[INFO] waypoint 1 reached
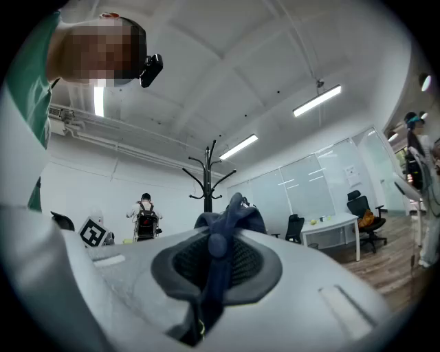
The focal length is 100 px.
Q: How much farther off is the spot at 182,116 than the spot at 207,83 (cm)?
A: 72 centimetres
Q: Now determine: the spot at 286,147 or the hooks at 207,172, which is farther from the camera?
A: The spot at 286,147
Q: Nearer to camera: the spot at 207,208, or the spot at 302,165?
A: The spot at 207,208
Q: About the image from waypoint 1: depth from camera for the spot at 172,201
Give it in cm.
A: 288 centimetres
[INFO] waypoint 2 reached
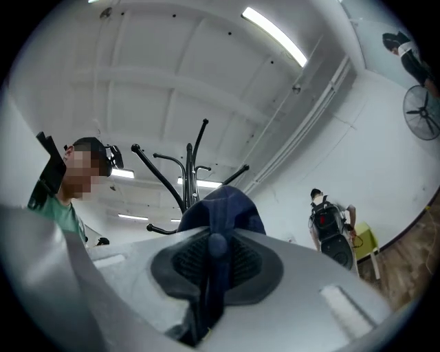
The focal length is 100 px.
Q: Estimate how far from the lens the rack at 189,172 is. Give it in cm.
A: 36 centimetres
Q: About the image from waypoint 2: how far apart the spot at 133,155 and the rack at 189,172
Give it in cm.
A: 331 centimetres
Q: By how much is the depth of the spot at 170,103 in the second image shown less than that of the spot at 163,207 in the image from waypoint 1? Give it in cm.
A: 69 centimetres
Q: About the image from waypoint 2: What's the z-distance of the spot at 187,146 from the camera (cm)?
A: 49 centimetres
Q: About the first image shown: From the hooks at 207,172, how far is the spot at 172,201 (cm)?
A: 264 centimetres
